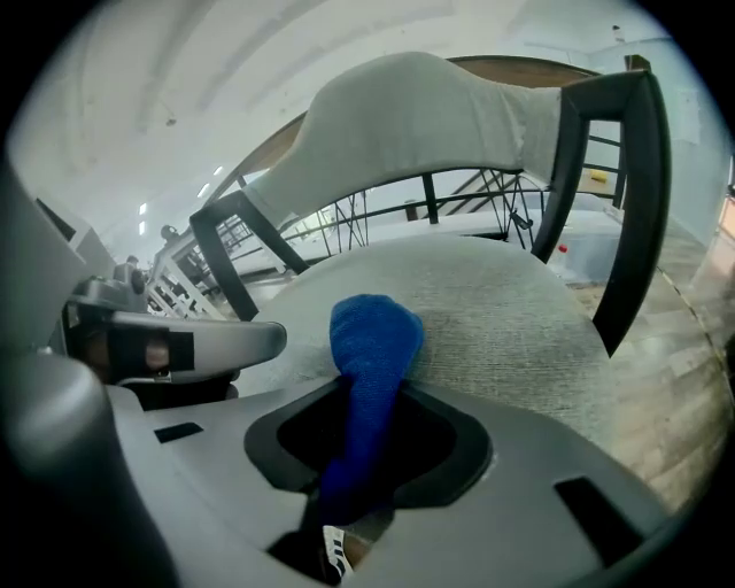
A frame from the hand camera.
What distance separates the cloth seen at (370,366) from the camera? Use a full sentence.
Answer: The camera's distance to the cloth seen at (370,366) comes out to 9.6 cm.
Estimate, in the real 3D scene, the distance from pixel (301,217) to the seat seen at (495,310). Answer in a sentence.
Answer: The direct distance between pixel (301,217) and the seat seen at (495,310) works out to 36.6 cm.
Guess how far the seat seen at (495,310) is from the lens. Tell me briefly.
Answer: The seat seen at (495,310) sits 12.7 cm from the camera.
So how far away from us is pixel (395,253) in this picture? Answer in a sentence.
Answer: Seen from the camera, pixel (395,253) lies at a depth of 26.4 cm.
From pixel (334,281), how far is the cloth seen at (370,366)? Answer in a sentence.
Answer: In the real scene, pixel (334,281) and the cloth seen at (370,366) are separated by 17.4 cm, point to point.
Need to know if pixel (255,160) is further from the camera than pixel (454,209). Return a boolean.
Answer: false
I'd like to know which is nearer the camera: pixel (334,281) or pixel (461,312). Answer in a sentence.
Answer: Comparing pixel (334,281) and pixel (461,312), the smaller distance from the camera belongs to pixel (461,312).
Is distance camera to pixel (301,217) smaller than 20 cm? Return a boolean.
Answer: false
